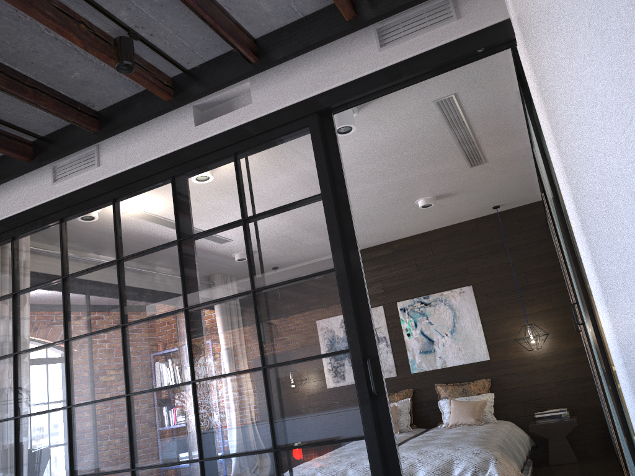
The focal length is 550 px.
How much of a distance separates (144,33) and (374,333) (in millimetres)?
1722

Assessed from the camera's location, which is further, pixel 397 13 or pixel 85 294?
pixel 85 294

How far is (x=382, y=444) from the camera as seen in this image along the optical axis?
93.0 inches

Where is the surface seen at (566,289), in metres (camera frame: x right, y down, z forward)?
(2.71, 0.53, 5.99)

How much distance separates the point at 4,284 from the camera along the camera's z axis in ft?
11.5

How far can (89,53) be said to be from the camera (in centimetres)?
259

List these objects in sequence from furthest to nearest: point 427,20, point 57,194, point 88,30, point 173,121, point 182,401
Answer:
point 57,194, point 173,121, point 182,401, point 427,20, point 88,30

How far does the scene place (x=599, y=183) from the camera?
41.7 inches

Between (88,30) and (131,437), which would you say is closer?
(88,30)

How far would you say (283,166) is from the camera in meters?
2.79

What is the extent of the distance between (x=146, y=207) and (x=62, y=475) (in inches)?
60.8

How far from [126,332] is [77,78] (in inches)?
53.2

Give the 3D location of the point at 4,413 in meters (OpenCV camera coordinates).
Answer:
(-1.87, 1.03, 3.30)

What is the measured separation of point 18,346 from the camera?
3.35 m

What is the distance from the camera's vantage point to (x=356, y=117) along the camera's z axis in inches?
143

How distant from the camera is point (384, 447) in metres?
2.36

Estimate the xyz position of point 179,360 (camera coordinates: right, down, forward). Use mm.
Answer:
(-712, 613, 2836)

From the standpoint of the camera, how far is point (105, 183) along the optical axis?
3262 millimetres

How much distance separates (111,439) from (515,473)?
295 centimetres

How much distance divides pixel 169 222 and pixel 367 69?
1.34 metres

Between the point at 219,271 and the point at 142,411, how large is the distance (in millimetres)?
841

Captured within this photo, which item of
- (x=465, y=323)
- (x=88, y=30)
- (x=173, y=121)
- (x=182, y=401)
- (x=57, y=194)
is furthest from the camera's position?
(x=465, y=323)

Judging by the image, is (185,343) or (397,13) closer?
(397,13)
